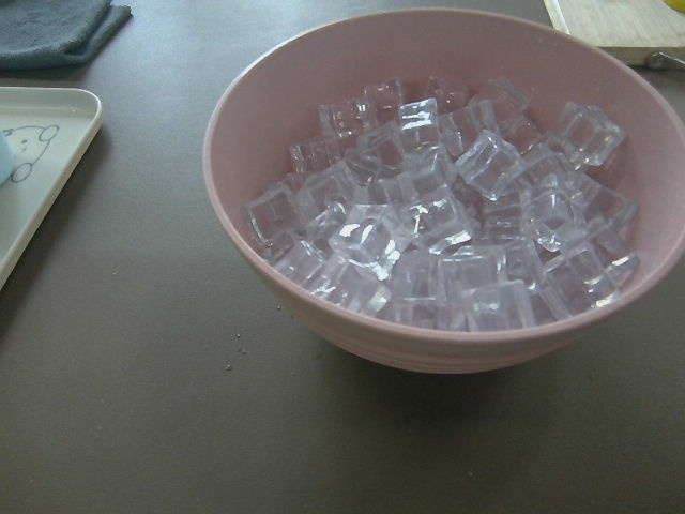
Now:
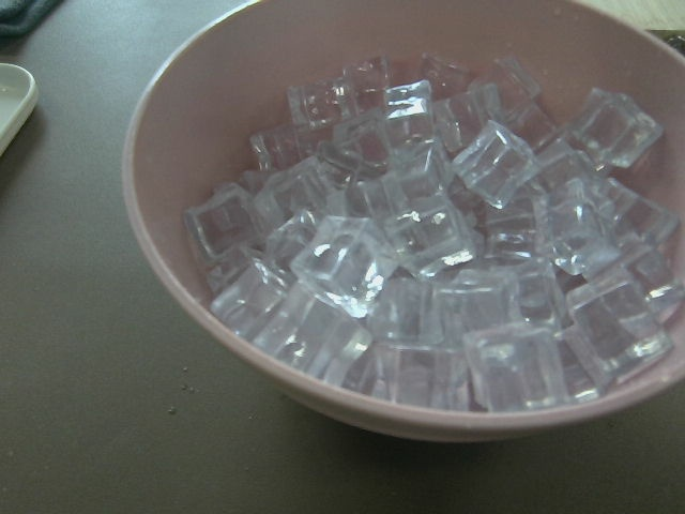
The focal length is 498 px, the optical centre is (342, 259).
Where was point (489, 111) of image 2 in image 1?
[485, 122]
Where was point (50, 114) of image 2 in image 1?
[113, 130]
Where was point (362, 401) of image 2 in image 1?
[385, 326]
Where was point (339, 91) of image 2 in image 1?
[361, 108]
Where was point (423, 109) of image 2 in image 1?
[431, 121]
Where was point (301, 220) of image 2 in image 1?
[334, 210]
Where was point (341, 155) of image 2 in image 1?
[364, 160]
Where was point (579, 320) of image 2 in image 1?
[551, 281]
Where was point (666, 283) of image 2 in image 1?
[624, 255]
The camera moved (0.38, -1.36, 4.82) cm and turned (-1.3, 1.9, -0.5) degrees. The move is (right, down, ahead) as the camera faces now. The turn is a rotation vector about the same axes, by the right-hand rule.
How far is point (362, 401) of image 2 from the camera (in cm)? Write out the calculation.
In image 1: (385, 326)
Lens distortion: small
Without the rotation = (385, 326) rotated by (1.3, -1.9, 0.5) degrees = (368, 315)
Disparity in y = 315 - 401 = -86 px
Pixels from centre = 315 - 259 = 56 px
Depth = (focal length × move down - pixels from centre × move ahead) / disparity = (498 × (-1.36) - 56 × 4.82) / (-86) = (-677.28 - 269.92) / (-86) = -947.2 / (-86) = 11.0 cm
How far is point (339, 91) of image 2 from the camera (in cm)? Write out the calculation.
In image 1: (361, 108)
Lens distortion: small
Without the rotation = (361, 108) rotated by (1.3, -1.9, 0.5) degrees = (346, 96)
Disparity in x = 346 - 339 = 7 px, too small to triangulate
Estimated depth ≈ 22.9 cm
